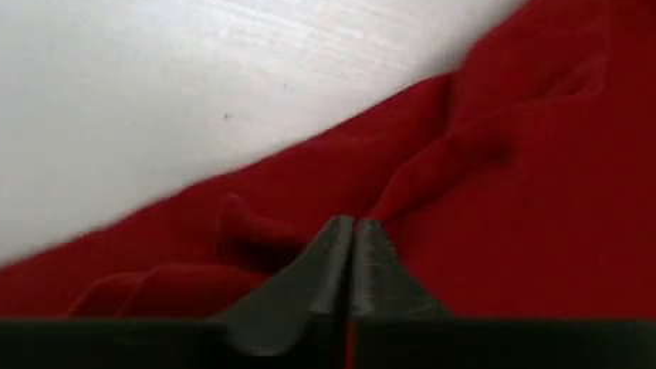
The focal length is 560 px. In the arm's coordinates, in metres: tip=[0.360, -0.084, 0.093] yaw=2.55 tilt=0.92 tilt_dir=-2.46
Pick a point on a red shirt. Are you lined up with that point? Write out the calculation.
Red shirt: at (614, 136)
Spot straight below the gripper: (295, 208)
Offset right in the picture ≈ 0.159 m
Offset up in the picture ≈ 0.031 m
Picture right, in the arm's axes = (cos(yaw), sin(yaw)) = (cos(2.55), sin(2.55)) = (-0.830, 0.558)
Picture up, in the arm's axes = (-sin(yaw), cos(yaw)) = (-0.558, -0.830)
Move = offset right × picture right + offset up × picture up = 0.159 × (-0.830, 0.558) + 0.031 × (-0.558, -0.830) = (-0.149, 0.063) m
Target = tip + move = (0.360, -0.084) + (-0.149, 0.063) = (0.211, -0.021) m
Distance to move = √((-0.149)² + 0.063²) = 0.162 m
Lined up (within 0.02 m)? 0.162 ≥ 0.02, so no
